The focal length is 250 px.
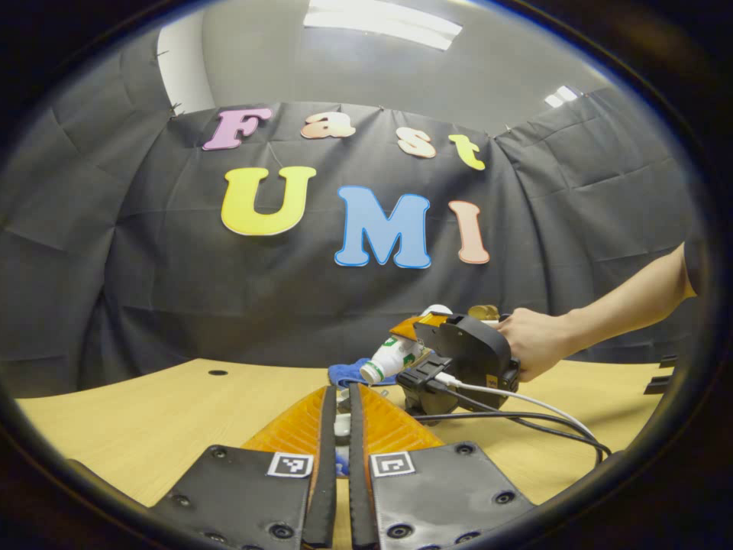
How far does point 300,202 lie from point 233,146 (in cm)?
47.3

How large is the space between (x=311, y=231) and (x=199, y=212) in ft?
1.38

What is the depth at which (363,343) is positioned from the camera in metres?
0.77

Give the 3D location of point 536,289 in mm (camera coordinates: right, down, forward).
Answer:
(710, 63, 839)

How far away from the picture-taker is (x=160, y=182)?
651 millimetres

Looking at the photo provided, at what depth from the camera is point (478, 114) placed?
125.7 cm

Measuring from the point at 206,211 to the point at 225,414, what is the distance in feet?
2.43

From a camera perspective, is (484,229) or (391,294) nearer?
(391,294)

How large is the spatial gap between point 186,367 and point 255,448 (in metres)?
0.70

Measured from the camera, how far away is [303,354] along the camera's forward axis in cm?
72.9

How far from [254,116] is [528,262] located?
1475mm

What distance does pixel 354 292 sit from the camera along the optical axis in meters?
0.79

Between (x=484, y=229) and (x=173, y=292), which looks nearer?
(x=173, y=292)

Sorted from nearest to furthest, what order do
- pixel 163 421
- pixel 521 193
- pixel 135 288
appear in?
pixel 163 421, pixel 135 288, pixel 521 193

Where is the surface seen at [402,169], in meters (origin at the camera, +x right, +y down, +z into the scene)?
(0.157, -0.501, 0.939)

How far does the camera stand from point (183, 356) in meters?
0.62

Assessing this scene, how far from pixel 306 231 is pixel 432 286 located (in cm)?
48.5

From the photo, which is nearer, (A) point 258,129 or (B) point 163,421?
(B) point 163,421

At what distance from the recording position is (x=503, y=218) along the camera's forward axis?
0.98 meters

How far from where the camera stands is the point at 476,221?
953 millimetres

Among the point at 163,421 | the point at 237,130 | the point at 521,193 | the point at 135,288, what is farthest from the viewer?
the point at 521,193

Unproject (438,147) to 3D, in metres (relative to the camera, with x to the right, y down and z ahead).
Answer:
(0.374, -0.718, 1.030)

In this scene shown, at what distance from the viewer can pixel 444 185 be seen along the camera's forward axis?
0.96 meters
